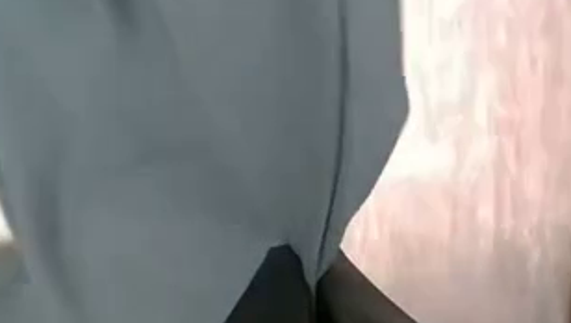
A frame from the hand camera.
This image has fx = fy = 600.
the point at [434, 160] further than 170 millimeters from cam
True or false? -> true
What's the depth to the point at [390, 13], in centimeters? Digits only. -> 26.9
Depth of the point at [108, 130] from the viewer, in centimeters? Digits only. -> 25.0
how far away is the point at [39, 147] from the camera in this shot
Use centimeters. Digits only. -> 24.7
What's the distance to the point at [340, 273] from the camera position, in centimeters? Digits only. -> 9.1
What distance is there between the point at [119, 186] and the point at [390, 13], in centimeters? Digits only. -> 14.1
